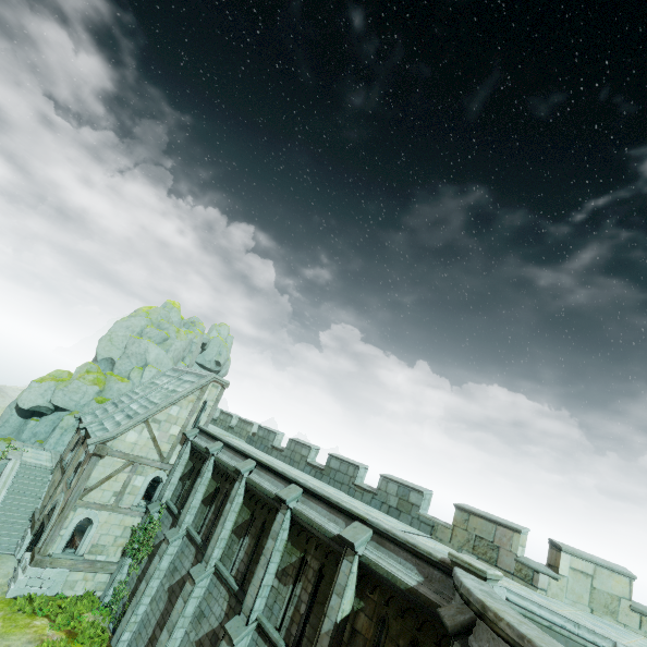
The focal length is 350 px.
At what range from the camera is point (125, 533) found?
1978 centimetres

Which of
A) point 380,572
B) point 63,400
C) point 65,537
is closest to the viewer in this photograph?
point 380,572

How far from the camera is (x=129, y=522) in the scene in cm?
1991

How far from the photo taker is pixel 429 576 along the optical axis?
346 inches

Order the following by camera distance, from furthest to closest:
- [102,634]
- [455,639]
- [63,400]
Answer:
[63,400]
[102,634]
[455,639]

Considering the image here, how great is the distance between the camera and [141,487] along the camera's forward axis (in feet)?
66.8

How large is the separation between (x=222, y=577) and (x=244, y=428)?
38.1ft

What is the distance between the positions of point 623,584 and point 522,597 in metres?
4.70

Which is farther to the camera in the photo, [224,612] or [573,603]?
[224,612]

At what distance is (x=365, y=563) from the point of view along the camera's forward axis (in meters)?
9.91

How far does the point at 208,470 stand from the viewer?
60.5 ft

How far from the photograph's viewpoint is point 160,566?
658 inches

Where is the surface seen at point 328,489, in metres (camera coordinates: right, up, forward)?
(0.21, -7.37, 15.16)

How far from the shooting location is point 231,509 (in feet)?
50.2

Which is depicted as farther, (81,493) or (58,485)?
(58,485)

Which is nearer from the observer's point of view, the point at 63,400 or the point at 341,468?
the point at 341,468

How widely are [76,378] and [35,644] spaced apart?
21483 millimetres

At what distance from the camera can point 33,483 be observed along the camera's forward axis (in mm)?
22949

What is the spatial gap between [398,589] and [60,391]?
108 feet

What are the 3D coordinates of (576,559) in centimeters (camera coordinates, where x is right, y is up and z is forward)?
(769, -720, 1035)

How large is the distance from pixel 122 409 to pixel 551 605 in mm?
24510

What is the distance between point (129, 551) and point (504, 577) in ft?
62.4

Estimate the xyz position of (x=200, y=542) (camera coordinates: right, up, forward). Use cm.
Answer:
(-574, -1032, 1606)
